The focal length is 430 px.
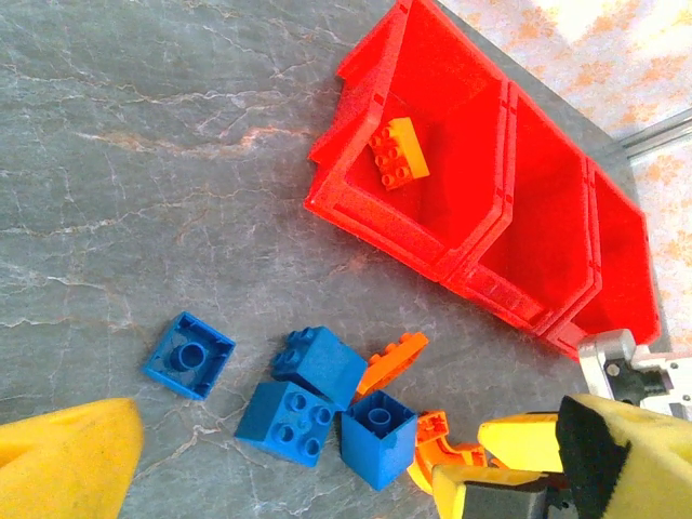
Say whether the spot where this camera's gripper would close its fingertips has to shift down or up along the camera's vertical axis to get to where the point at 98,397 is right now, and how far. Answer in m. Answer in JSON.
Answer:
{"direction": "down", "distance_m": 0.029}

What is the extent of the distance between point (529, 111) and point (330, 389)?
0.29m

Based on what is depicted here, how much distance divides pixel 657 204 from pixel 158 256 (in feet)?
2.63

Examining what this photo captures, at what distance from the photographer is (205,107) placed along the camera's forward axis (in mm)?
271

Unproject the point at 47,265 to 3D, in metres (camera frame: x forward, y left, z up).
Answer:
(0.199, 0.139, -0.002)

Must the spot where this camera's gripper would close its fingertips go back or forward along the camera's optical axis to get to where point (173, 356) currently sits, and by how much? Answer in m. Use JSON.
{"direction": "forward", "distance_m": 0.114}

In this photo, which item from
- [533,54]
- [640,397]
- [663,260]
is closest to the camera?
[640,397]

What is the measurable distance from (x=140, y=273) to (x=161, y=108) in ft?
0.34

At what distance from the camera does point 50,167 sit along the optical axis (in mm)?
211

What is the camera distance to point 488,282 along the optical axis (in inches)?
12.70

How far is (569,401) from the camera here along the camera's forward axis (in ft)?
0.28

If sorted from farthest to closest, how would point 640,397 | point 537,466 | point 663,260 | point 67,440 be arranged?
point 663,260 → point 537,466 → point 640,397 → point 67,440

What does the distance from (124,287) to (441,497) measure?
0.20 metres

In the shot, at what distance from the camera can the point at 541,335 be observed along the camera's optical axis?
36.4cm

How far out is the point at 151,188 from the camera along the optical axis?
237 mm

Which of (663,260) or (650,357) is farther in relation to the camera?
(663,260)

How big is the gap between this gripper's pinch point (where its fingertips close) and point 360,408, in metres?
0.17

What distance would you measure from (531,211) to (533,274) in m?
0.07

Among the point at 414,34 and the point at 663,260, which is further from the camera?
the point at 663,260

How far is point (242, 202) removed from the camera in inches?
10.55

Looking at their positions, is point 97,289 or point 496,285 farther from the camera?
point 496,285

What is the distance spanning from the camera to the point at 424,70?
35.3cm

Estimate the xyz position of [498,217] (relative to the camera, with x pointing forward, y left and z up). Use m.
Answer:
(0.293, -0.109, 0.029)

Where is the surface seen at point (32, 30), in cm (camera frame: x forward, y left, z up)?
(22.3, 16.2, 12.1)

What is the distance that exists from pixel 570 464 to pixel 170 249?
210mm

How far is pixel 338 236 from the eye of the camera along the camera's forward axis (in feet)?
1.00

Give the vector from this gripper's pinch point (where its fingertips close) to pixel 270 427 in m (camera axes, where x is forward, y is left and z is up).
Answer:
(0.109, 0.035, -0.045)
